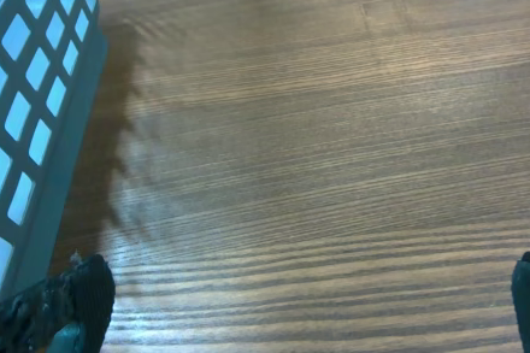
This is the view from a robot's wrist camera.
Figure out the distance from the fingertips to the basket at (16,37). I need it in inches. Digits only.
8.6

